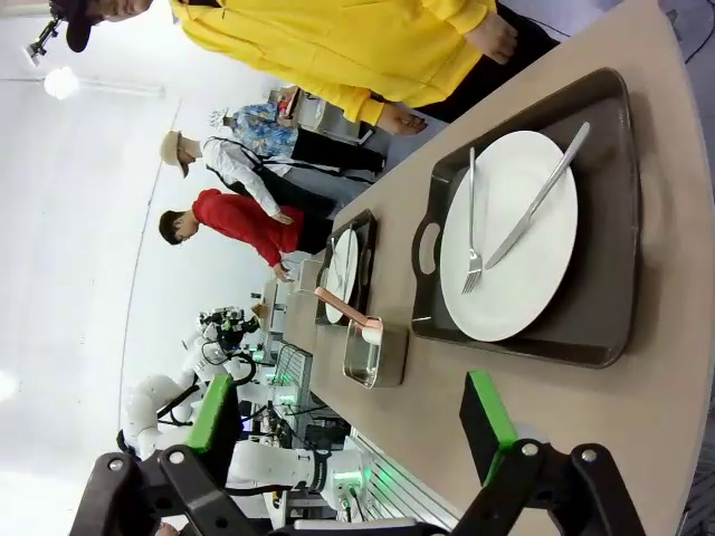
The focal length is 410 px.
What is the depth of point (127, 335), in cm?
379.6
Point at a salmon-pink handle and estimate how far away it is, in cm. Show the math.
Pixel: (321, 293)
Edge pixels: (315, 289), (367, 323)
Apparent span = √((367 - 315)² + (323 - 289)²) = 62 px
Actual span ≈ 11.2 cm
Distance from the camera = focal length · actual span / apparent span = 410 · 11.2 / 62 = 74.1 cm
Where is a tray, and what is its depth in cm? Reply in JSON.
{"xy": [582, 328], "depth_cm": 34.7}
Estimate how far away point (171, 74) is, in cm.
374.0
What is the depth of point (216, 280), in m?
4.102
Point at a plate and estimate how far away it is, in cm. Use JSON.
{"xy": [512, 293], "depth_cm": 43.7}
